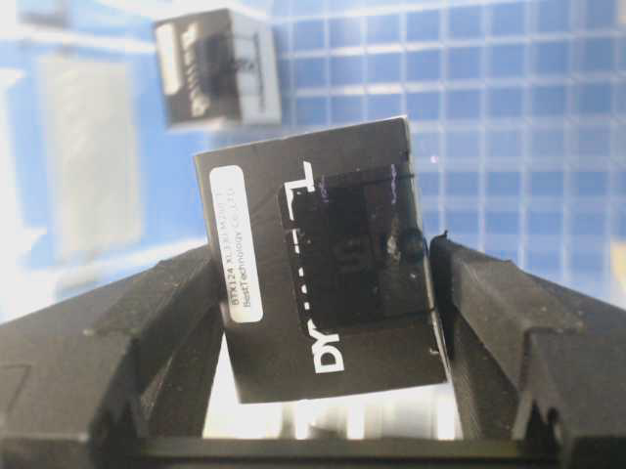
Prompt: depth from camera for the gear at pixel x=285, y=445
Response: The camera can't see the gear from here.

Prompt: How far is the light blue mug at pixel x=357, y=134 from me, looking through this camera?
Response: The camera can't see the light blue mug from here.

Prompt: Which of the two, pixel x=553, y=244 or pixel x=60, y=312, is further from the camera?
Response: Pixel x=553, y=244, it's more distant.

